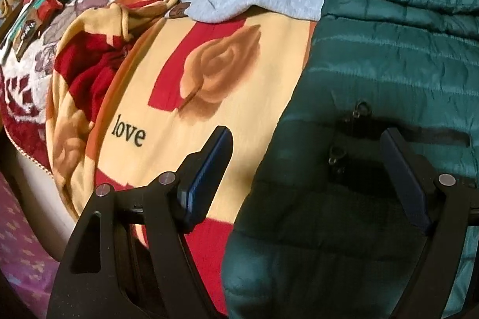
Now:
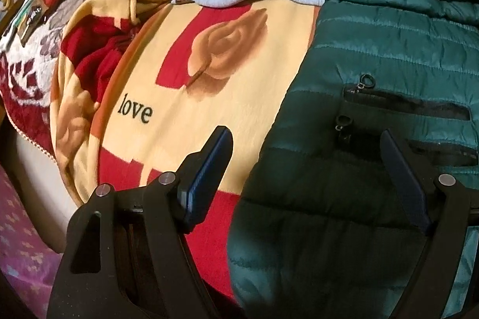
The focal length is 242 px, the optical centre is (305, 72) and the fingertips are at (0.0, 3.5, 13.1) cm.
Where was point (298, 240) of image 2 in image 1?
[291, 271]
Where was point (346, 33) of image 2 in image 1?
[342, 54]
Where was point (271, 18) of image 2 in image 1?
[265, 36]
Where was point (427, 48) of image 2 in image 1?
[427, 68]
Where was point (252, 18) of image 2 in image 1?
[245, 36]
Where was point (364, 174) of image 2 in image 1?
[358, 208]
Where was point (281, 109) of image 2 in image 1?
[274, 138]
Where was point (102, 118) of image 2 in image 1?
[97, 139]
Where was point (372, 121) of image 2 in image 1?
[367, 152]
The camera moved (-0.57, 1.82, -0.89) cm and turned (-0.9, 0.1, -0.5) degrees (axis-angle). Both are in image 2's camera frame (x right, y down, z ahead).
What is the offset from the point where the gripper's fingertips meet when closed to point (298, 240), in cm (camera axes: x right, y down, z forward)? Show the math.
Match in image 1: (291, 271)
Lens distortion: too large to triangulate
Depth ≈ 12.0 cm
Right of the camera ≈ -0.4 cm
Down from the camera ≈ 10.1 cm
Offset = (right, down, depth) − fingertips = (-0.4, 10.1, 12.0) − (0.0, 3.5, 13.1) = (-0.4, 6.6, -1.1) cm
Between the fingers? no
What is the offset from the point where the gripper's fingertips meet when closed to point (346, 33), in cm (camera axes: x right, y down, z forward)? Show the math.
Match in image 1: (342, 54)
Lens distortion: small
Without the rotation = (342, 54) rotated by (0.9, -0.1, 0.5) degrees = (342, 51)
Parallax in y = 51 − 33 = 18 px
Pixels from centre = 51 − 72 = -21 px
Depth = (focal length × move down − pixels from centre × move ahead) / parallax = (242 × 1.82 − (-21) × (-0.89)) / 18 = (440.44 − 18.69) / 18 = 421.75 / 18 = 23.4 cm
Right of the camera = (x − centre x) × depth / focal length = (346 − 305) × 23.4 / 242 = 4.0 cm
Down from the camera = (y − centre y) × depth / focal length = (33 − 72) × 23.4 / 242 = -3.8 cm
Offset = (right, down, depth) − fingertips = (4.0, -3.8, 23.4) − (0.0, 3.5, 13.1) = (4.0, -7.3, 10.3) cm
Between the fingers? no
